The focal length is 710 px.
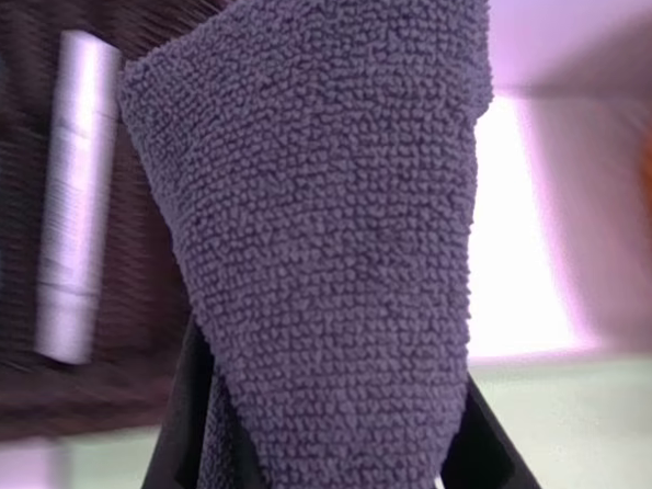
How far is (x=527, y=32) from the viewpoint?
0.397 meters

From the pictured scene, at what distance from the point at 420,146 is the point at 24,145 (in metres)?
0.327

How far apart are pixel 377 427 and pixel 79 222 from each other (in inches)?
10.25

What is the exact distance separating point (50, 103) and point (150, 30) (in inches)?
2.70

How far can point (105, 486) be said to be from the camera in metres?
0.311

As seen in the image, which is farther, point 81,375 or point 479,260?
point 479,260

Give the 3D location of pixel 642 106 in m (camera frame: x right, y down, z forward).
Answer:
(0.195, -0.084, 0.470)

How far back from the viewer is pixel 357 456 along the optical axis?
0.256 feet

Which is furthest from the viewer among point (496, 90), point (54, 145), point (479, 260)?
point (496, 90)

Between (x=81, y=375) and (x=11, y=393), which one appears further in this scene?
(x=81, y=375)

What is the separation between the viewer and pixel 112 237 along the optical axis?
13.76 inches

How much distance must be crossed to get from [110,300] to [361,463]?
0.280m

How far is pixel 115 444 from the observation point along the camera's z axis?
1.047 feet

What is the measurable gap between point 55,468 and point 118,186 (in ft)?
0.473

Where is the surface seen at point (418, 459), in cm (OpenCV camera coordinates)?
(1.0, 2.4, 7.8)

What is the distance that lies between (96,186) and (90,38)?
6.8 cm

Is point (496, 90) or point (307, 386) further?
point (496, 90)

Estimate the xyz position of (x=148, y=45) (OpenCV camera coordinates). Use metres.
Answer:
(-0.084, -0.094, 0.334)

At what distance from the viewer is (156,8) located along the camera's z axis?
31.6 centimetres

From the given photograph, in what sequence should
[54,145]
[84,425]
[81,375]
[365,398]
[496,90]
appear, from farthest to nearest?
[496,90] → [54,145] → [81,375] → [84,425] → [365,398]

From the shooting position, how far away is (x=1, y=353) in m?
0.317

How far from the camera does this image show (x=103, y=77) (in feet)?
1.052

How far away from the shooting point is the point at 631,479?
369mm
